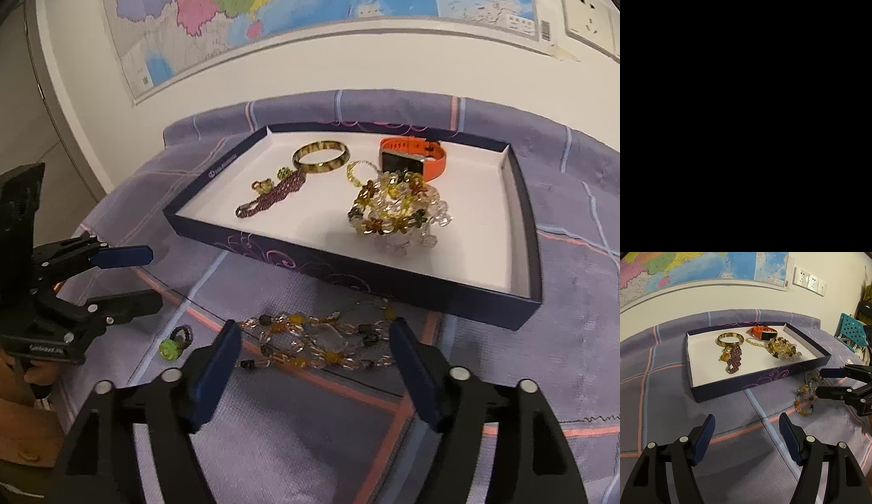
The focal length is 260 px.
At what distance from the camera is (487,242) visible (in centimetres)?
15.2

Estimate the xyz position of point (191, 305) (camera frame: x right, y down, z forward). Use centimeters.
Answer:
(-8.9, 4.0, 17.5)

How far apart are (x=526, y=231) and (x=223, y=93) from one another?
530 mm

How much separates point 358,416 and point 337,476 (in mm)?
33

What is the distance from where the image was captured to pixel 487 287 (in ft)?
0.431

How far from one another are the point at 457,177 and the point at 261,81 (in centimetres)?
36.1

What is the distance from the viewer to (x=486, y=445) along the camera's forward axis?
74mm

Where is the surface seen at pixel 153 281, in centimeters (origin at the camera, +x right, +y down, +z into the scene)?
(-14.3, 2.7, 20.3)

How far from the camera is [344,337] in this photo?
13.6cm

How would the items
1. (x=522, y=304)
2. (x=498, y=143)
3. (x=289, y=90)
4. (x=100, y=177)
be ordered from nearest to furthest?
(x=522, y=304)
(x=498, y=143)
(x=289, y=90)
(x=100, y=177)

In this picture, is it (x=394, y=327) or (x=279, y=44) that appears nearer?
(x=394, y=327)

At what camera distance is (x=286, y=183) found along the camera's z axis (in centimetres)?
24.4

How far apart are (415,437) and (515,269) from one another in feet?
0.397

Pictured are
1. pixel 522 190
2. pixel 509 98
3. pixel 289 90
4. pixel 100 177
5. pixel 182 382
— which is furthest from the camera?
pixel 100 177

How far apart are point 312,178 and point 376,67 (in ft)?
0.683

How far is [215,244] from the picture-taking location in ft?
0.686

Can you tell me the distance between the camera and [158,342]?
158 mm

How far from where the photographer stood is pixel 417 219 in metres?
0.159

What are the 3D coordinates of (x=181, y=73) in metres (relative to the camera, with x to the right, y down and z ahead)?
(-0.285, -0.396, 0.414)

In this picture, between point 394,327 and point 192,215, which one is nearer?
point 394,327

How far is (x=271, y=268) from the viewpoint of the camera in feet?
0.599

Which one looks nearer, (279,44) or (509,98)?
(509,98)

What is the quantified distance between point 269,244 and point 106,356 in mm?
176
